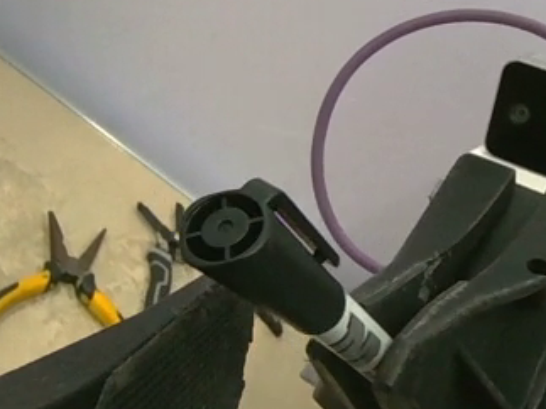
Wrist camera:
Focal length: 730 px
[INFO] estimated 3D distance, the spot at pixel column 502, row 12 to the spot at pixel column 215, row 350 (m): 0.598
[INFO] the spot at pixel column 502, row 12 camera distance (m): 0.635
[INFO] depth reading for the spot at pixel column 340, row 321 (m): 0.133
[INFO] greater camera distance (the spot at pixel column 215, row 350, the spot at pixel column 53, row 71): spot at pixel column 53, row 71
